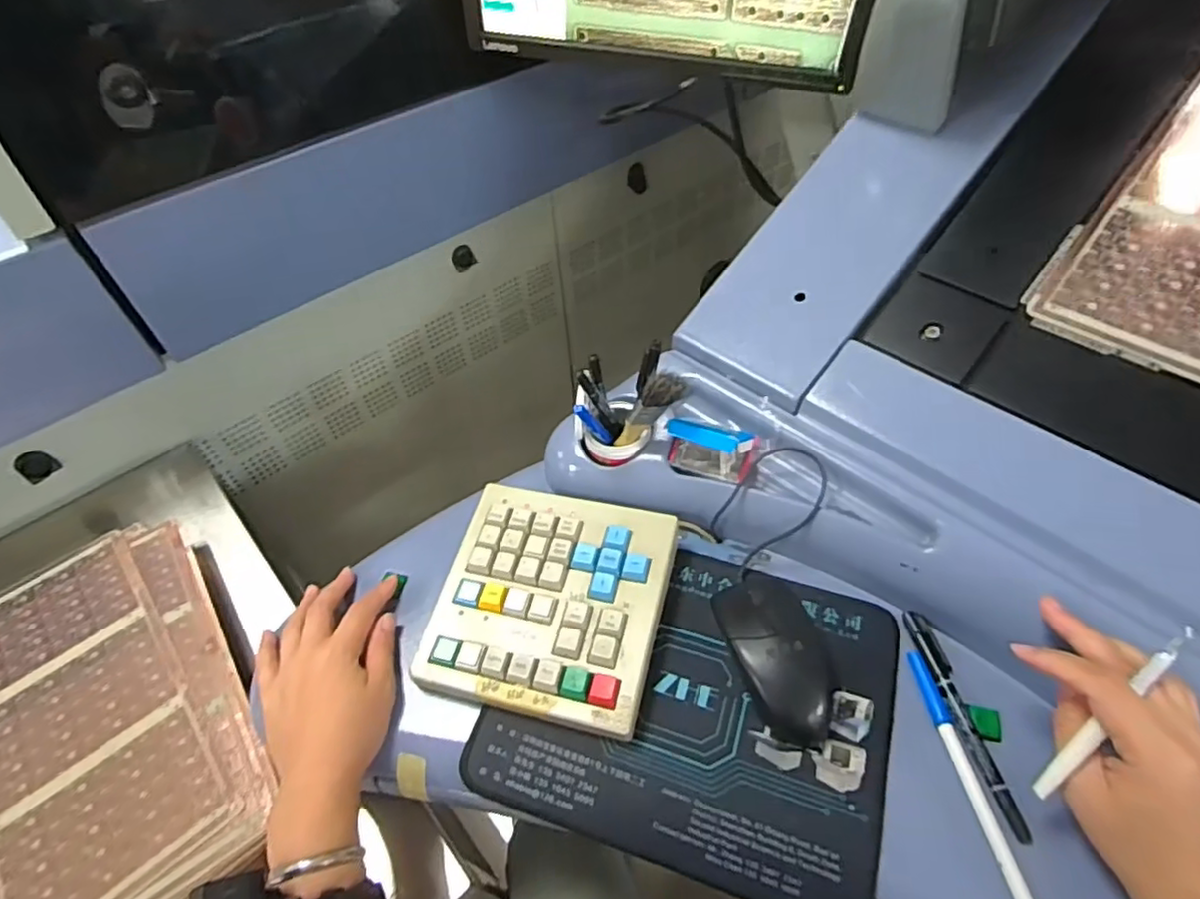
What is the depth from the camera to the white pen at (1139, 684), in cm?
34.2
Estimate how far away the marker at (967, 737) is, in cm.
41.3
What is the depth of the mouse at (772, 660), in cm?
43.9
